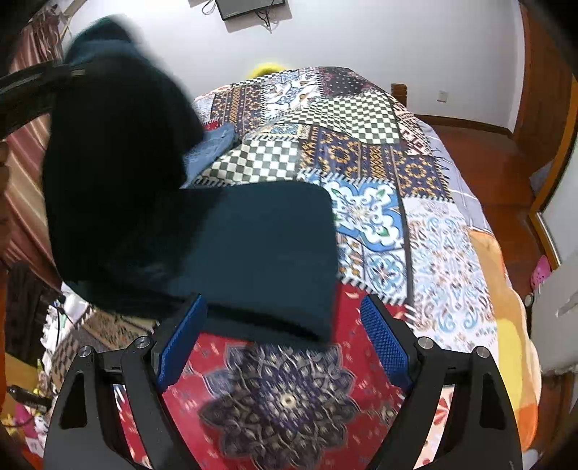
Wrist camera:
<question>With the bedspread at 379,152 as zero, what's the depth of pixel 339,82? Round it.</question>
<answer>13 centimeters</answer>
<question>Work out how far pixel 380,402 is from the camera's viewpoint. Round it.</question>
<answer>13 centimeters</answer>
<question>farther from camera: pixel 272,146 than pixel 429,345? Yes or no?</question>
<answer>yes</answer>
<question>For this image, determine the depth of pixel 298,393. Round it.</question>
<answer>13 centimeters</answer>
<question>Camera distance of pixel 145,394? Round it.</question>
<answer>4 centimeters</answer>
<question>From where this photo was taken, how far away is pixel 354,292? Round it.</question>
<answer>21 centimeters</answer>
